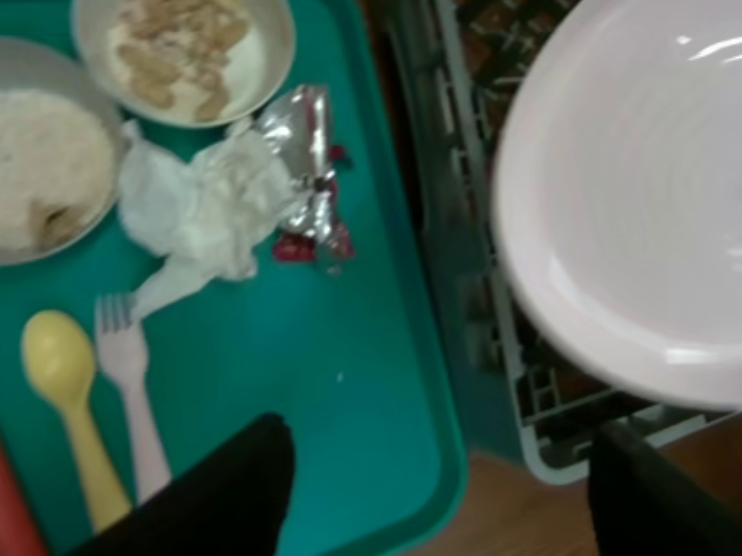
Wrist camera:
how far left or right do the fingers have to go to be in line with the white napkin seen at (202, 208)
(in mm) A rough figure will do. Reply in plain English.
=> Around 145 mm left.
What's the camera depth reading for the white napkin seen at (202, 208), in mm? A rough figure will do. Reply in plain English.
=> The white napkin seen at (202, 208) sits about 346 mm away.
How long is a straight line from the fingertips to the red-and-silver wrapper seen at (293, 123), in mm? A rough figure will do. Reply in plain English.
=> 305 mm in a straight line.
